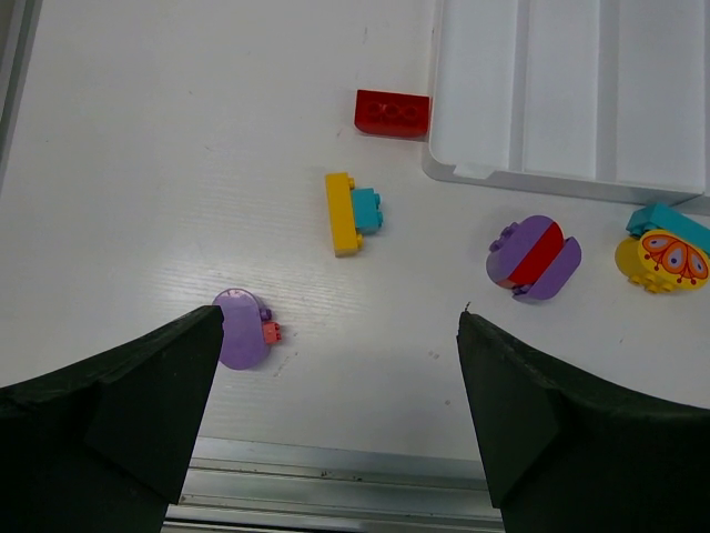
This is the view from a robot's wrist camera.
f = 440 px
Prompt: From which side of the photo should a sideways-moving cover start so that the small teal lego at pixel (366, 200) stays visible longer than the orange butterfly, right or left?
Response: Right

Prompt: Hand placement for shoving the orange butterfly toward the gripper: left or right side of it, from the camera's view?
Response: Right

